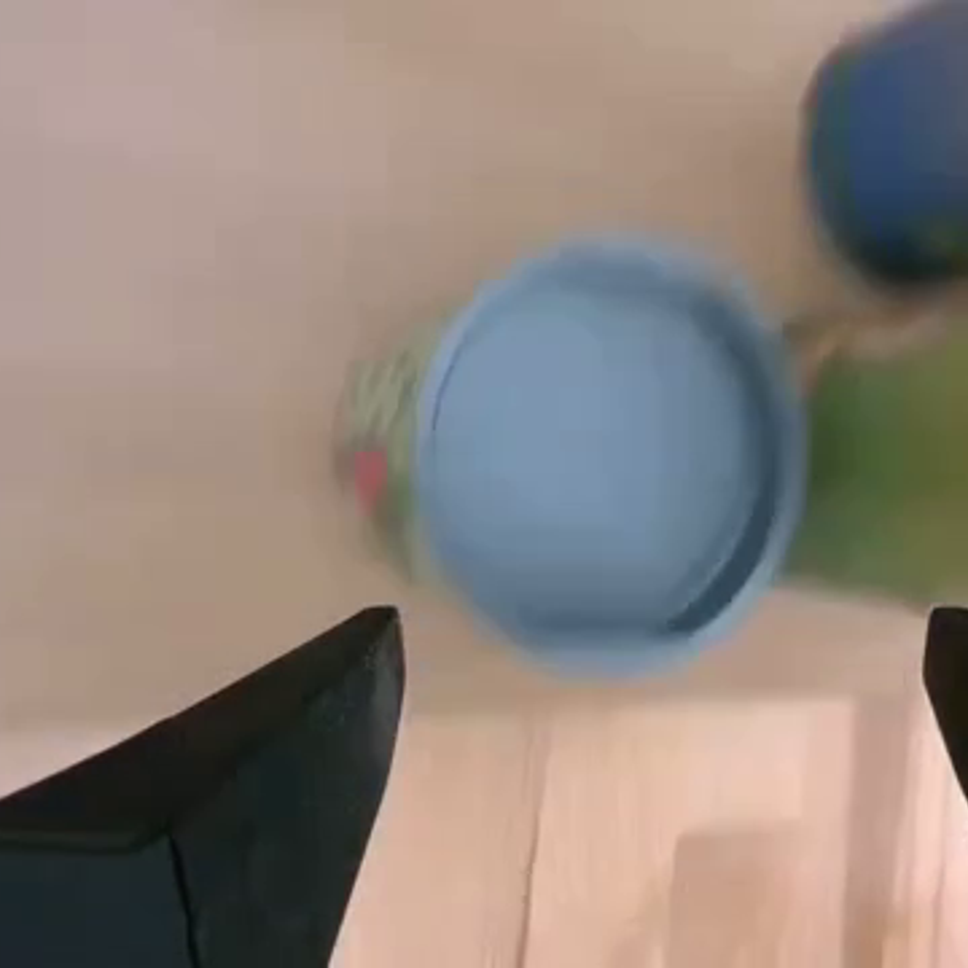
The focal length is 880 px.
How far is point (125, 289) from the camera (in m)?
0.146
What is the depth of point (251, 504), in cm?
15.6
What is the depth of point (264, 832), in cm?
7.0
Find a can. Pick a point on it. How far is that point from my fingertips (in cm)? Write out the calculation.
Where the fingertips would meet: pixel (679, 640), depth ≈ 10.9 cm
Can: pixel (568, 439), depth ≈ 12.8 cm
Forward = object depth - fingertip depth = 12.8 - 10.9 = 1.9 cm
Right of the fingertips ≈ -1.4 cm
Down from the fingertips ≈ -2.6 cm
Total distance = √(forward² + right² + down²) = √(1.9² + (-1.4)² + (-2.6)²) = 3.5 cm
